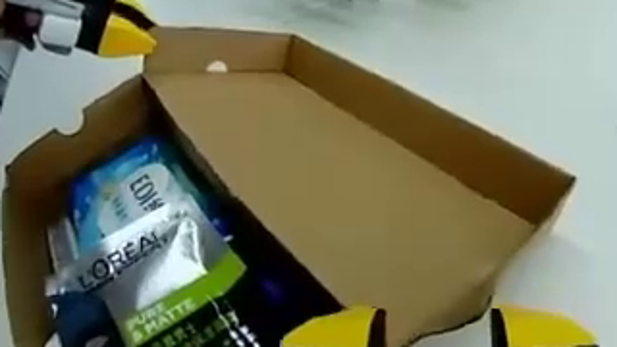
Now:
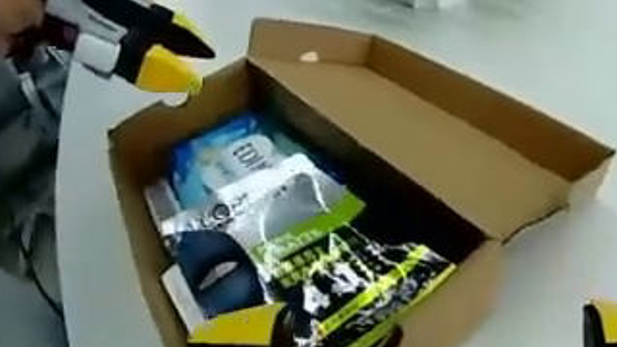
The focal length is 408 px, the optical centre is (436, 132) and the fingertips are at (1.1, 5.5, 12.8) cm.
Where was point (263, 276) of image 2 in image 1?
out of view
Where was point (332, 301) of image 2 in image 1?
out of view
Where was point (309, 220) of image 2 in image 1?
[184, 287]
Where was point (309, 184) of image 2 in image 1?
[190, 237]
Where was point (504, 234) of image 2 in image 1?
[400, 343]
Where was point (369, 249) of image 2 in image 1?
[244, 332]
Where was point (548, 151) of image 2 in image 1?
[494, 178]
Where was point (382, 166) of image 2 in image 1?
[255, 223]
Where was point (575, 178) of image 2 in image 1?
[530, 218]
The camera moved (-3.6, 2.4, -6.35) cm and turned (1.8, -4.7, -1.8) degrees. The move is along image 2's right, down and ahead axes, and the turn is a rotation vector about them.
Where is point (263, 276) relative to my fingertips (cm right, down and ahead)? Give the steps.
Same point in image 1: out of view, so can't triangulate
Depth: about 19.3 cm
Right of the camera: about -9.2 cm
Down from the camera: about 7.7 cm
From the fingertips = (right, down, depth) - fingertips = (-9.2, 7.7, 19.3) - (1.1, 5.5, 12.8) = (-10.3, 2.2, 6.5) cm
Between the fingers? no
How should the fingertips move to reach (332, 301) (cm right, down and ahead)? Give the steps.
Same point in image 1: out of view, so can't triangulate
Depth: about 18.5 cm
Right of the camera: about -5.1 cm
Down from the camera: about 8.4 cm
From the fingertips = (right, down, depth) - fingertips = (-5.1, 8.4, 18.5) - (1.1, 5.5, 12.8) = (-6.2, 2.9, 5.7) cm
Between the fingers? no
